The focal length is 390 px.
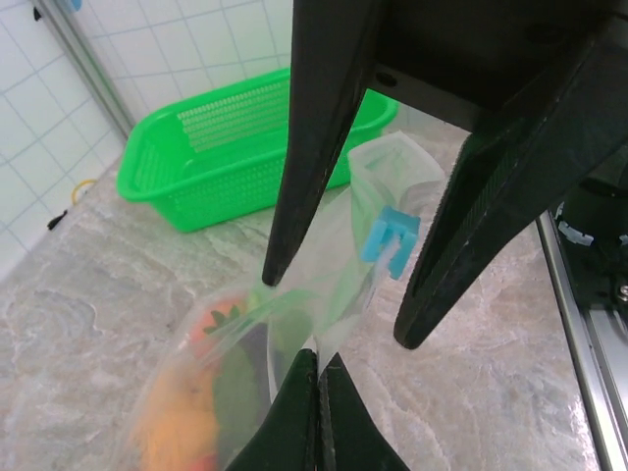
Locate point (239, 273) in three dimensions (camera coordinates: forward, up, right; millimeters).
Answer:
(463, -43, -88)

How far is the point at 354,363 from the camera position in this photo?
0.351m

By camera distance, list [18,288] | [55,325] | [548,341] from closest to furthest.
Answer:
1. [548,341]
2. [55,325]
3. [18,288]

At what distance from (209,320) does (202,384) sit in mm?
75

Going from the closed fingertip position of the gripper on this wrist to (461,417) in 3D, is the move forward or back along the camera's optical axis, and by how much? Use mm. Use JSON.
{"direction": "forward", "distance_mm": 203}

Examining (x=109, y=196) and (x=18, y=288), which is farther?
(x=109, y=196)

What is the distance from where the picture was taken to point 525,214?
8.0 cm

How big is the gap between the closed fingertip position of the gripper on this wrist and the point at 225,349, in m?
0.315

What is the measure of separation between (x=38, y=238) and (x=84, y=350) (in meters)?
0.326

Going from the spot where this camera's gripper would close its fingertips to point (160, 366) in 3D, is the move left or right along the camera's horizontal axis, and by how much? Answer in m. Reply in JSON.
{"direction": "left", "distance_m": 0.158}

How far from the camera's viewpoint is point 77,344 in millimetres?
439

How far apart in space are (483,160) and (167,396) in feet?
1.179

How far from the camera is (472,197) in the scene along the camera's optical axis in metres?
0.112

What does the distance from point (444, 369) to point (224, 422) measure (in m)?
0.195

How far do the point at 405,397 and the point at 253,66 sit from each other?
0.591 metres

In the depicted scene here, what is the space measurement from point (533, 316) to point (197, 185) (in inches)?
15.01

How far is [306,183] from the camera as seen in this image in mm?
87

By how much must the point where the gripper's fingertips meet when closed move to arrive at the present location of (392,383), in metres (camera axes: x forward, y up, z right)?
(0.235, -0.093, 0.067)

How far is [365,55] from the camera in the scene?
8.2cm

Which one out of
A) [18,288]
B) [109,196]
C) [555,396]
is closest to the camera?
[555,396]

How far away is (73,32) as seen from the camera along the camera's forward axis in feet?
2.220

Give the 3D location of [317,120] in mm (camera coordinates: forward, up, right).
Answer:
(82, 25, 1)

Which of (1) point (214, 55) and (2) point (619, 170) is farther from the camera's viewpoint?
(1) point (214, 55)

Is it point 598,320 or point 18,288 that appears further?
point 18,288

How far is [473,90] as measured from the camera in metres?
0.114

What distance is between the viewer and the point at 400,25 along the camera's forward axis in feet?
0.331

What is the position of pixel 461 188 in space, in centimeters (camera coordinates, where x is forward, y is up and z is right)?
(11.5, 1.5, 4.5)
